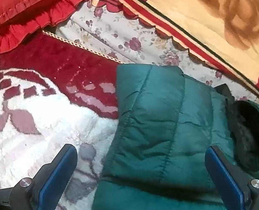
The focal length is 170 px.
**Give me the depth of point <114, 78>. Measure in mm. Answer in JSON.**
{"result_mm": 290}

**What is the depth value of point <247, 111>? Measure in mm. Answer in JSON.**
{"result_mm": 183}

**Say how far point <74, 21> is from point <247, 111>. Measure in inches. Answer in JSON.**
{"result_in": 13.1}

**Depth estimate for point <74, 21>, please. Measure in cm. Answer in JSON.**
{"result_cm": 30.5}

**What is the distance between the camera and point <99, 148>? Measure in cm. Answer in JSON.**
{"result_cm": 19.3}

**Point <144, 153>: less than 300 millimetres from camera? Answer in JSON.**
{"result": true}

